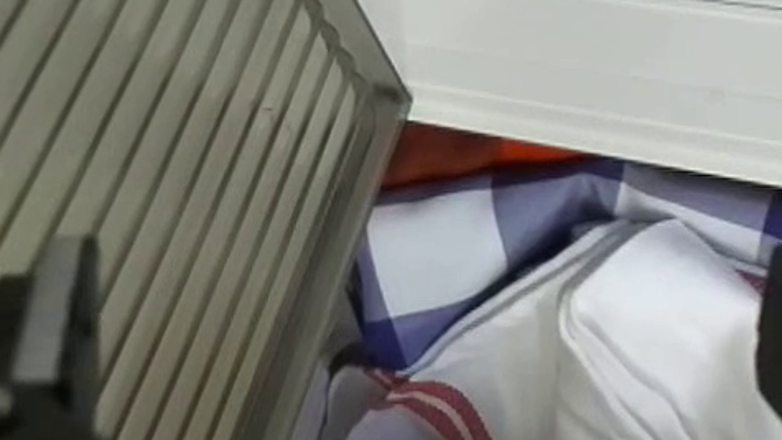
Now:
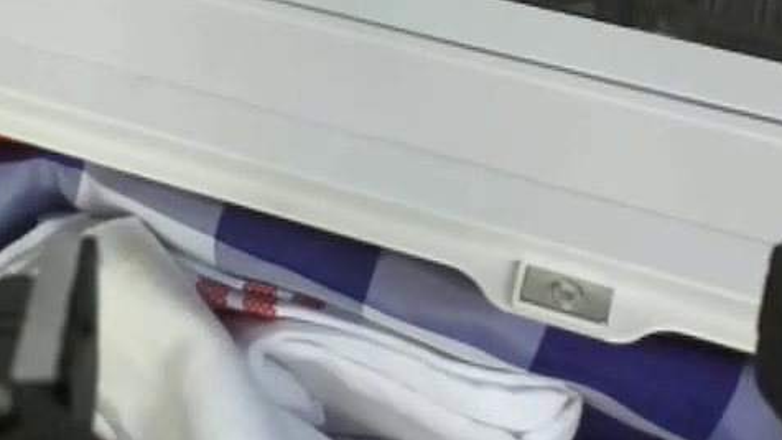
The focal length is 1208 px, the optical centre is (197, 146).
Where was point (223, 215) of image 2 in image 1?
[771, 210]
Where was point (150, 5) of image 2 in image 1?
[704, 29]
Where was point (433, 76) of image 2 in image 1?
out of view
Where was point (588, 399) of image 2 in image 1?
out of view
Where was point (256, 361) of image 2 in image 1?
out of view
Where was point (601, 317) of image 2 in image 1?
out of view
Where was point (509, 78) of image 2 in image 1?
out of view
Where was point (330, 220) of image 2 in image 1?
out of view
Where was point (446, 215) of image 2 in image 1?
out of view
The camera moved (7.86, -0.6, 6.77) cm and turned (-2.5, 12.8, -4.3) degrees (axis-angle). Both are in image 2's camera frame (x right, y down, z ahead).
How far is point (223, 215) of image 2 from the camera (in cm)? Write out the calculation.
Same point in image 1: (771, 210)
Lens distortion: small
Without the rotation = (771, 210) rotated by (2.5, -12.8, 4.3) degrees = (463, 184)
Shift in x = 463 - 223 = 240 px
Pixels from centre = 463 - 197 = 266 px
Depth = (focal length * move right - pixels from centre * move ahead) / shift = (1208 * 7.86 - 266 * 6.77) / 240 = (9494.88 - 1800.82) / 240 = 7694.06 / 240 = 32.1 cm
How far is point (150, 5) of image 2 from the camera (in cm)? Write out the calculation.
Same point in image 1: (704, 29)
Lens distortion: small
Without the rotation = (704, 29) rotated by (2.5, -12.8, 4.3) degrees = (420, 11)
Shift in x = 420 - 150 = 270 px
Pixels from centre = 420 - 197 = 223 px
Depth = (focal length * move right - pixels from centre * move ahead) / shift = (1208 * 7.86 - 223 * 6.77) / 270 = (9494.88 - 1509.71) / 270 = 7985.17 / 270 = 29.6 cm
